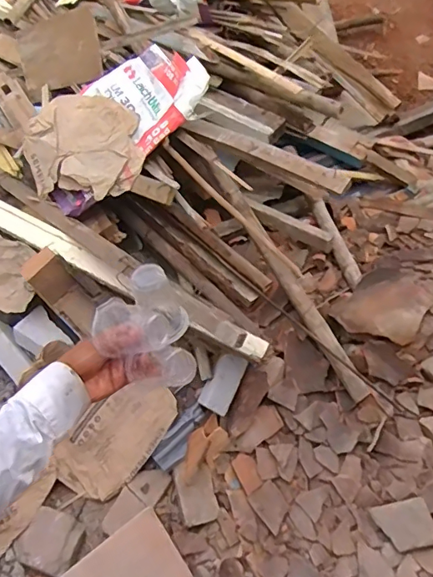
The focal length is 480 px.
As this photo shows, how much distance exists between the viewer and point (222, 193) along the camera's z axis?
1656mm

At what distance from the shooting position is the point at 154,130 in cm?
144.3

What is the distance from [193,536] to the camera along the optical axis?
4.716 feet

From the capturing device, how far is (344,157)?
198.2cm

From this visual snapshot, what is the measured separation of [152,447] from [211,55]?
4.473 feet

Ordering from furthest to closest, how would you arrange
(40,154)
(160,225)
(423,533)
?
(160,225) > (40,154) > (423,533)

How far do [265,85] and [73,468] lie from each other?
1.412 metres

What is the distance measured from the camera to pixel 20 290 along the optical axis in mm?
1552

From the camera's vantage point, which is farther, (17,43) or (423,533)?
(17,43)

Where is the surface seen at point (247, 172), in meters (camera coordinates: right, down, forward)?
(0.121, -0.464, 1.890)

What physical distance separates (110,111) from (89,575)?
1.329m

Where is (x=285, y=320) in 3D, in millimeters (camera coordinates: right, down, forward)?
(221, 96, 1611)

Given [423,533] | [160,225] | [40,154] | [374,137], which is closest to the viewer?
[423,533]

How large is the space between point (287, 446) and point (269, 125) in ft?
3.443

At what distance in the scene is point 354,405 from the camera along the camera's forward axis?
60.69 inches

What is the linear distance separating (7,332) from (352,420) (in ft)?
3.717

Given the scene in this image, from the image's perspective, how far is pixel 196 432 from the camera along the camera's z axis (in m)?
1.516

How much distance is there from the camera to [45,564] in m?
1.305

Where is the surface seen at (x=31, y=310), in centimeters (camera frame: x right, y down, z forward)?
(-62.4, 7.0, 158.7)

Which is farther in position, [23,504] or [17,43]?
[17,43]

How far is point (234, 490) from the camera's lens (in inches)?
57.94

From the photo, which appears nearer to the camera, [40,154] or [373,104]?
[40,154]

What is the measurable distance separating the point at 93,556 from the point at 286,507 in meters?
0.535
